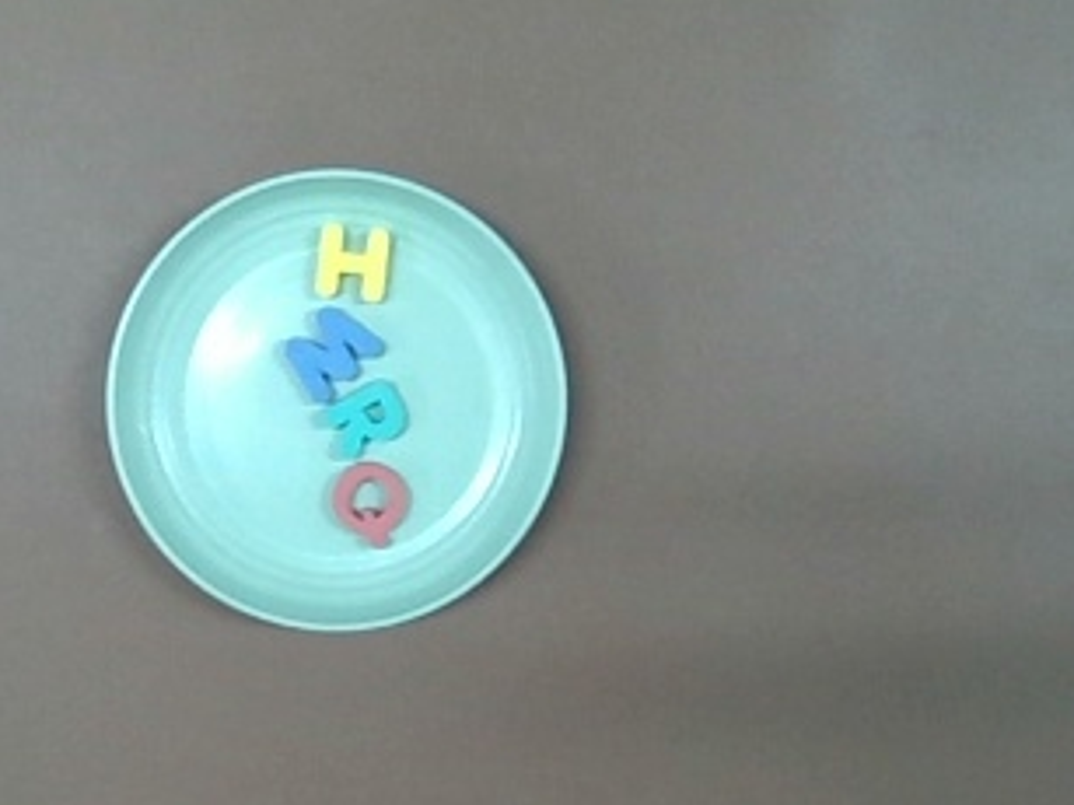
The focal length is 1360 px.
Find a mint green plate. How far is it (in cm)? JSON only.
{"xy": [341, 477], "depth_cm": 61.1}
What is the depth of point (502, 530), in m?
0.599
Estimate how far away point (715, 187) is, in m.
0.598
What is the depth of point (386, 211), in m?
0.588
